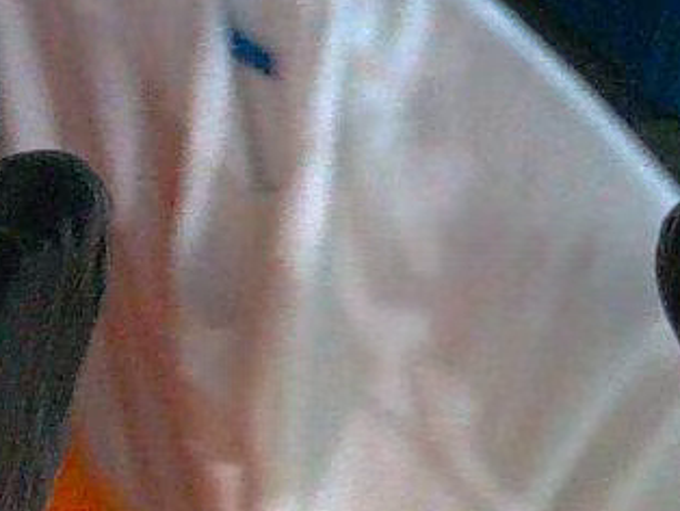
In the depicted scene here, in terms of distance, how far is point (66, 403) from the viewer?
9.3cm

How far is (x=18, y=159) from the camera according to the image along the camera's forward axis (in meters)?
0.095

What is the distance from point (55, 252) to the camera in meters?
0.081

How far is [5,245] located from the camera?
74mm

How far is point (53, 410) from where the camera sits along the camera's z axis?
0.087 meters
